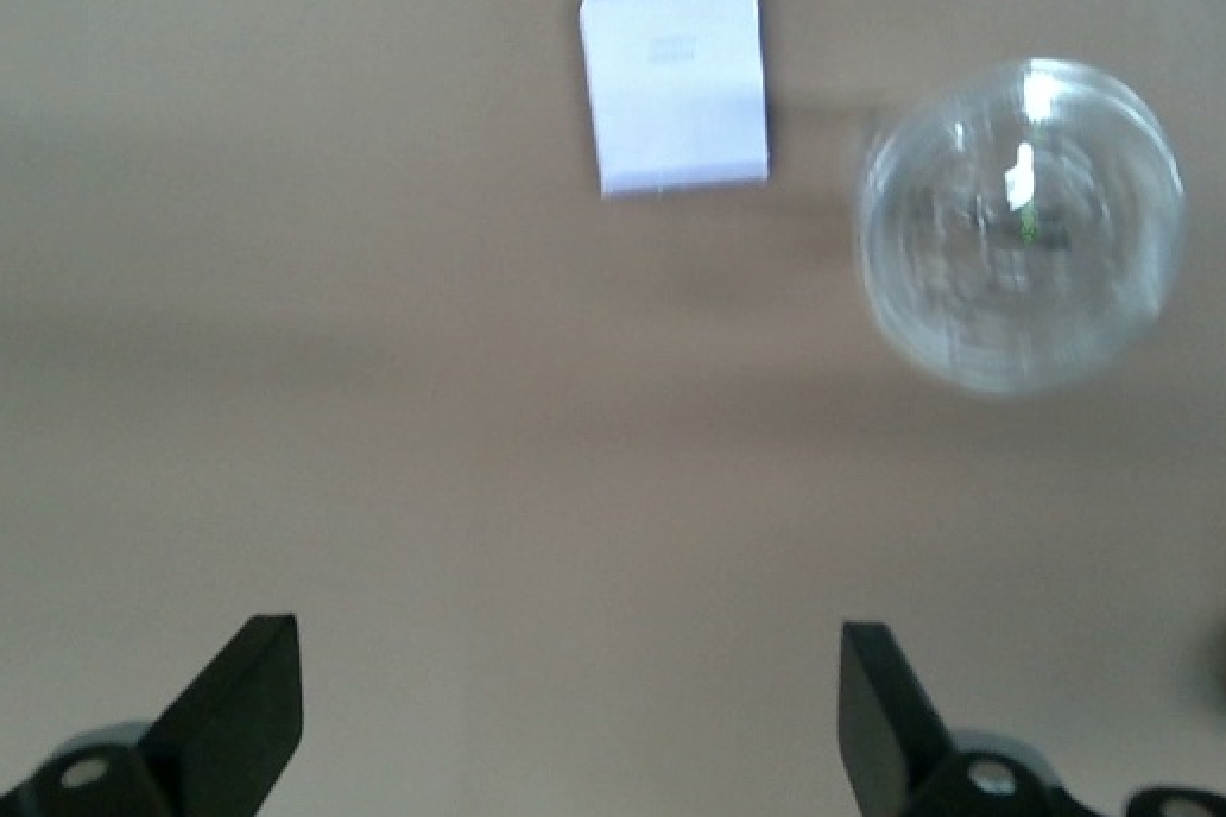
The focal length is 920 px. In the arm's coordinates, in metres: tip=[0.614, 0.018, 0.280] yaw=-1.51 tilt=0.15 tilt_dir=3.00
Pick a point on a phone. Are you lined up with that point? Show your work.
Phone: pixel (678, 84)
Going straight down, the gripper lands at: (629, 277)
Offset right in the picture ≈ 0.023 m
Offset up in the picture ≈ 0.090 m
Picture right, in the arm's axes = (cos(yaw), sin(yaw)) = (cos(-1.51), sin(-1.51)) = (0.061, -0.998)
Picture up, in the arm's axes = (-sin(yaw), cos(yaw)) = (0.998, 0.061)
Move = offset right × picture right + offset up × picture up = 0.023 × (0.061, -0.998) + 0.090 × (0.998, 0.061) = (0.091, -0.017) m
Target = tip + move = (0.614, 0.018) + (0.091, -0.017) = (0.705, 0.001) m
Distance to move = √(0.091² + (-0.017)²) = 0.093 m
Lined up (within 0.02 m)? 0.093 ≥ 0.02, so no
